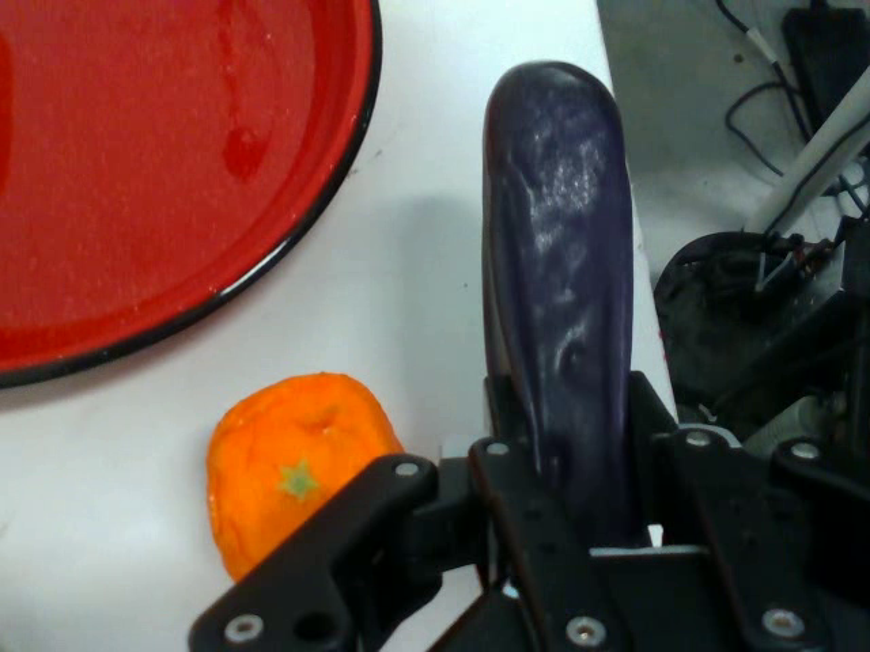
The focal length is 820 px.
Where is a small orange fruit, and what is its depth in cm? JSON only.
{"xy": [291, 469], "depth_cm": 20.0}
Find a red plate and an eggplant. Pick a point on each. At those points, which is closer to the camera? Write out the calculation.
Red plate: pixel (137, 163), depth ≈ 28.3 cm
Eggplant: pixel (558, 246), depth ≈ 18.0 cm
Depths: 18.0 < 28.3
Closer to the camera: eggplant
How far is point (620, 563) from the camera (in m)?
0.119
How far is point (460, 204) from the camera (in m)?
0.290
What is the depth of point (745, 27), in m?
1.077
